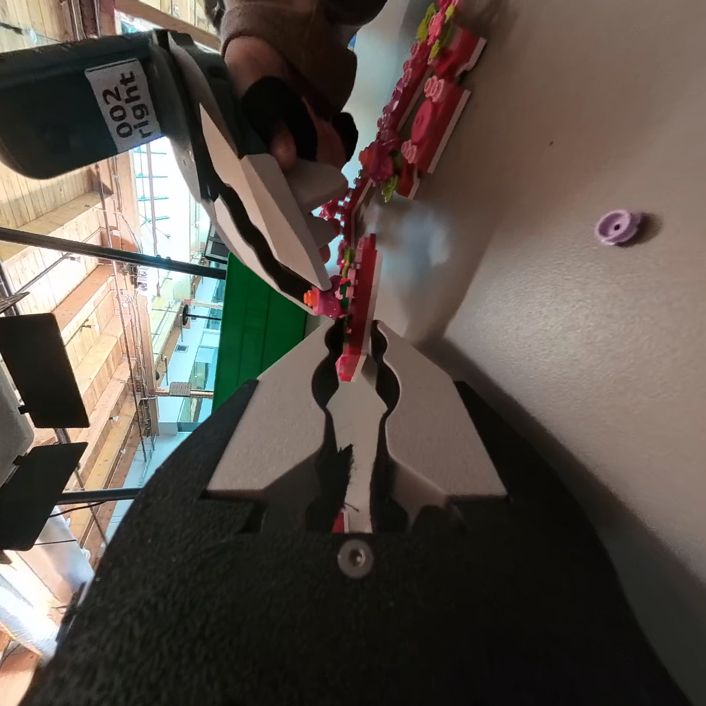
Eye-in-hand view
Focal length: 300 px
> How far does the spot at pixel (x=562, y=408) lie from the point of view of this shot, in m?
It's 0.077 m away.
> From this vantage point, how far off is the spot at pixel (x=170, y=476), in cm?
The spot at pixel (x=170, y=476) sits about 6.6 cm away.
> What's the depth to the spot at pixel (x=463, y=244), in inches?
4.7 in or so.
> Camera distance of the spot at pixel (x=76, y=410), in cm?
I'd say 50.8 cm.
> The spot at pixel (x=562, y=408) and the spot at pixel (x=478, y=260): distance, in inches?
Roughly 2.4 in in a straight line.
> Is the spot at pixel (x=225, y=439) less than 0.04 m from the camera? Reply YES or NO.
NO
